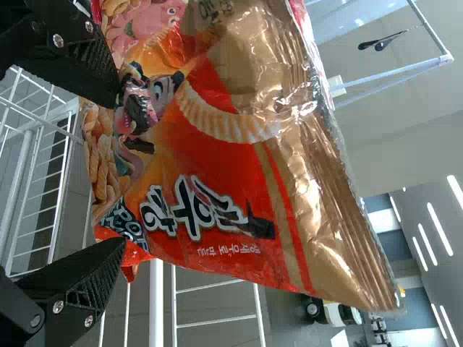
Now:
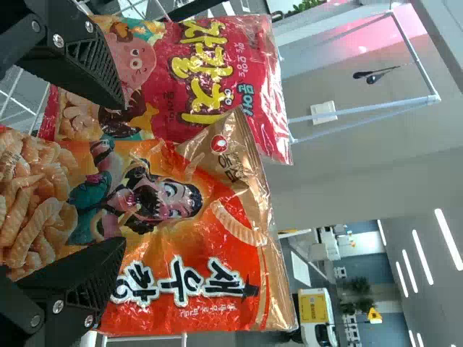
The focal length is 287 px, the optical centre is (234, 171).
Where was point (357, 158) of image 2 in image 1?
[369, 129]
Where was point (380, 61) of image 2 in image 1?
[384, 28]
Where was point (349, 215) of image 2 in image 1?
[364, 190]
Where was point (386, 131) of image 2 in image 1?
[397, 98]
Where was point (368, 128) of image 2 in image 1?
[378, 98]
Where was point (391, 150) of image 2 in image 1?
[403, 116]
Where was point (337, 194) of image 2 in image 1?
[352, 169]
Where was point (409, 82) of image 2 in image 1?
[416, 46]
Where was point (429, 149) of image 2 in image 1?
[443, 111]
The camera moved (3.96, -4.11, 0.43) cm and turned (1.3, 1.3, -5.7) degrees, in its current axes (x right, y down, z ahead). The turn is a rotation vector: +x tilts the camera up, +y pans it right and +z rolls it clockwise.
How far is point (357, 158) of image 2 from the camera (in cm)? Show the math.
Same point in image 1: (369, 129)
Lens distortion: small
Corrected for the turn = (369, 129) rotated by (-1.3, -1.3, 5.7) degrees = (364, 149)
Shift in y = 149 − 158 = -9 px, too small to triangulate
Depth ≈ 127.9 cm
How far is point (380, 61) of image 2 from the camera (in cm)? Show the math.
Same point in image 1: (384, 28)
Lens distortion: small
Corrected for the turn = (384, 28) rotated by (-1.3, -1.3, 5.7) degrees = (387, 53)
Shift in y = 53 − 61 = -8 px, too small to triangulate
Depth ≈ 146.3 cm
